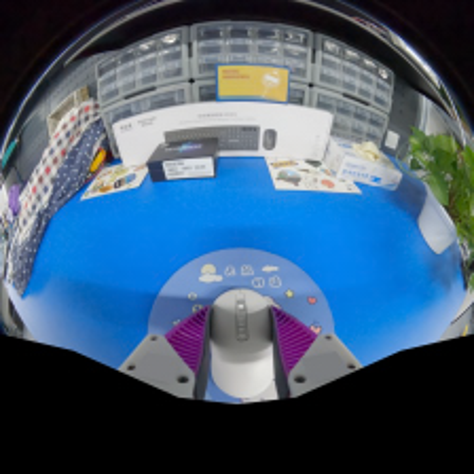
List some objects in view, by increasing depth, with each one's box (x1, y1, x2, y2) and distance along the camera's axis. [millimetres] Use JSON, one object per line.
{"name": "black box", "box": [146, 138, 218, 182], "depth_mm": 321}
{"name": "clear plastic drawer cabinet", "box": [193, 78, 309, 106], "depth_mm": 326}
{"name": "clear plastic drawer cabinet", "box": [102, 83, 190, 157], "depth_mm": 328}
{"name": "white tissue box", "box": [324, 138, 402, 190], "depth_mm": 332}
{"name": "white keyboard box", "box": [112, 102, 332, 165], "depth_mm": 354}
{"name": "clear plastic drawer cabinet", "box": [311, 89, 387, 146], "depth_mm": 364}
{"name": "sticker sheet", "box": [267, 159, 362, 195], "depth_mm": 365}
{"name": "sticker sheet", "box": [80, 165, 148, 201], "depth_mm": 383}

